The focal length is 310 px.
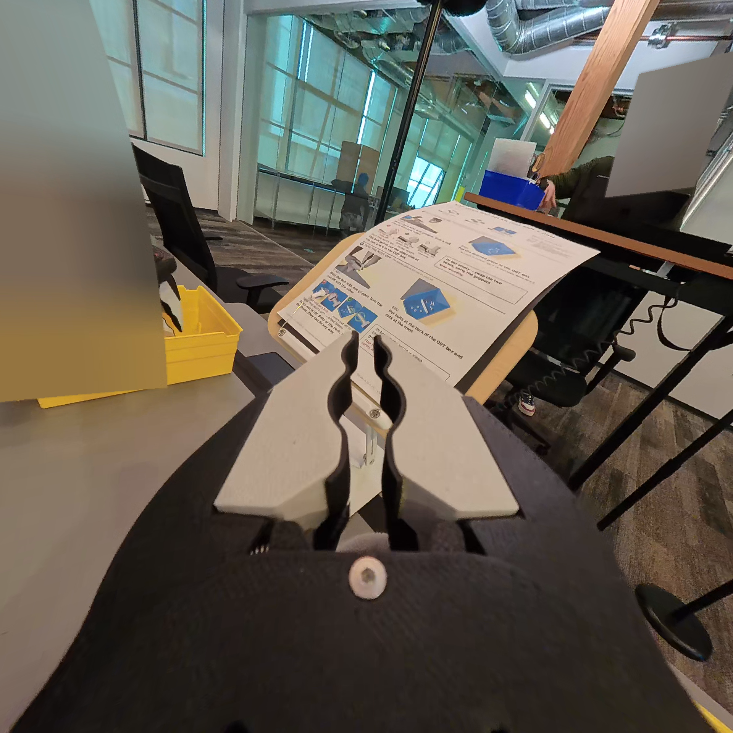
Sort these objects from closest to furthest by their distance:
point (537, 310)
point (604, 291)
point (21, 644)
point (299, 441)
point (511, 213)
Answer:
1. point (299, 441)
2. point (21, 644)
3. point (511, 213)
4. point (604, 291)
5. point (537, 310)

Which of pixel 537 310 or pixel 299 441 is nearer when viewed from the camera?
pixel 299 441

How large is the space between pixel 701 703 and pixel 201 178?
19.909ft

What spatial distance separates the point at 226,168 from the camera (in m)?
4.634

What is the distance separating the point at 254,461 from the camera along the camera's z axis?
73 mm

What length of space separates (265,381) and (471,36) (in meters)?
3.769

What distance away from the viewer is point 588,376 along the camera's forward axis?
3.334 m

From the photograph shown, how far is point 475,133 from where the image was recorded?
4559 millimetres

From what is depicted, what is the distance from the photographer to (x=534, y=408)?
2.287m

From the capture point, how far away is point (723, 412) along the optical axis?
3142 millimetres

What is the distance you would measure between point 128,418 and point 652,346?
451.3 centimetres

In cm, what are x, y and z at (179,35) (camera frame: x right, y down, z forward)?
(-228.5, -404.9, 376.0)

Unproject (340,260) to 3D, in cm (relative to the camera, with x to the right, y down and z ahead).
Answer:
(-4.2, -16.9, 49.3)

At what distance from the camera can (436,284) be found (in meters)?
0.417

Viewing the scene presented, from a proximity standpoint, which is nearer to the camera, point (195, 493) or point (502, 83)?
point (195, 493)

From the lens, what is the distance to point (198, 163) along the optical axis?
4496mm

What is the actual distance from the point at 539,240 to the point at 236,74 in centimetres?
546.0
